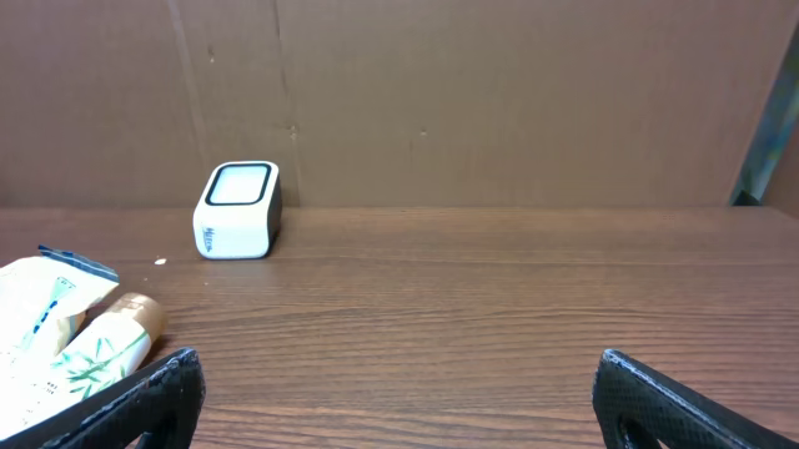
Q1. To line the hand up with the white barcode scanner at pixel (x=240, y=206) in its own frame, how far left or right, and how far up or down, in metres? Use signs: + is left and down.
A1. (0.192, 0.114)

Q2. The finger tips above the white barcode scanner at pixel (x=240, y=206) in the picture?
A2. no

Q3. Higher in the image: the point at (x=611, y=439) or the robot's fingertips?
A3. the robot's fingertips

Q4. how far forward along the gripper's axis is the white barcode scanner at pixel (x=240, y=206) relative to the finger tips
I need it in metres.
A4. 0.382

